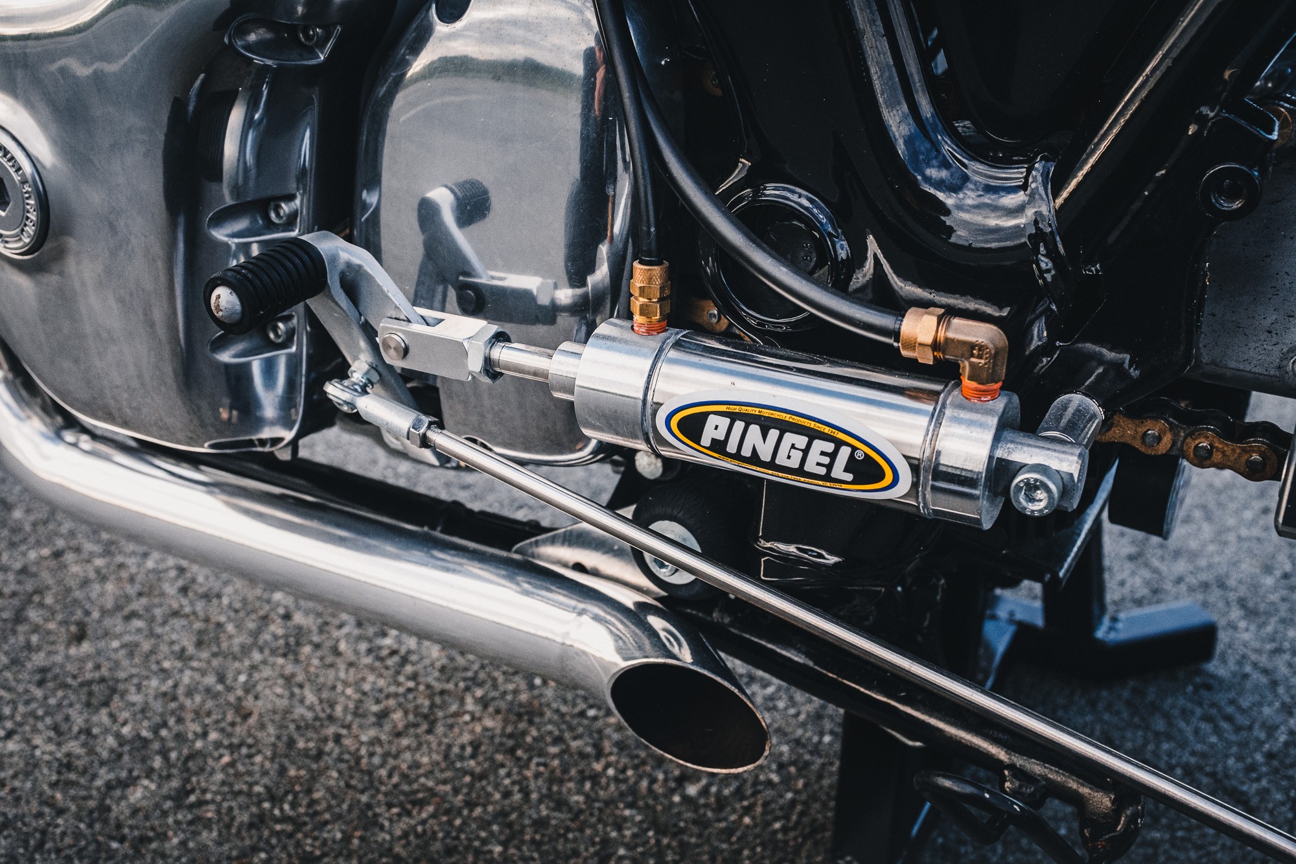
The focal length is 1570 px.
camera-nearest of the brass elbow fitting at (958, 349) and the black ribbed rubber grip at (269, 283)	brass elbow fitting
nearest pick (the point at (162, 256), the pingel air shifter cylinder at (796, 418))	pingel air shifter cylinder at (796, 418)
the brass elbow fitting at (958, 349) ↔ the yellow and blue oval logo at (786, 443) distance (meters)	0.058
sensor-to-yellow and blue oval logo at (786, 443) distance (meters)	0.464
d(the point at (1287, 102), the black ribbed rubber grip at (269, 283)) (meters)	0.315
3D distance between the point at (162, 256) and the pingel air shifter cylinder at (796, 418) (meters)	0.250
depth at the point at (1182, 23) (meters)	0.424
